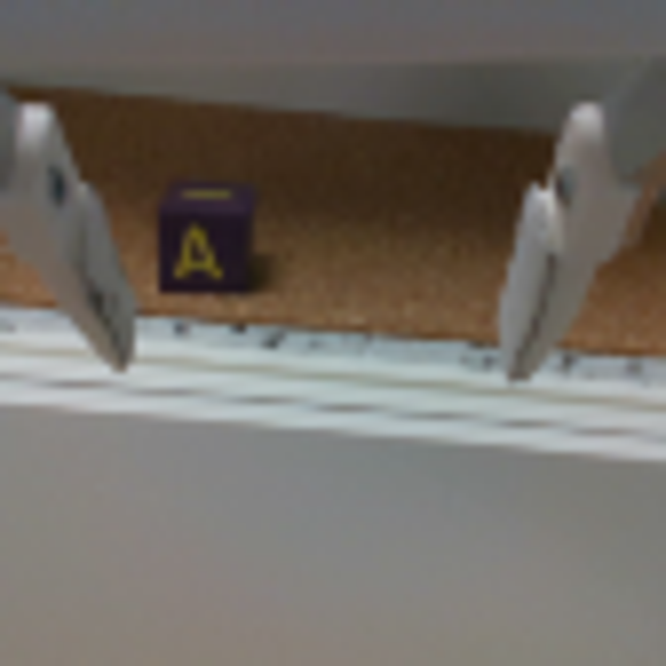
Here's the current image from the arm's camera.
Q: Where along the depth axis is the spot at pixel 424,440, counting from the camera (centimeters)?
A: 28.0cm
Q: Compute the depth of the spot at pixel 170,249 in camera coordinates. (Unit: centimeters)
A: 31.4cm
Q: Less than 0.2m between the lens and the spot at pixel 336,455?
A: No
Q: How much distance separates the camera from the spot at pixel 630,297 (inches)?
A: 14.0in
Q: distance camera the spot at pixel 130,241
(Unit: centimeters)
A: 35.9cm
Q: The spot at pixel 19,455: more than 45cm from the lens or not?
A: No
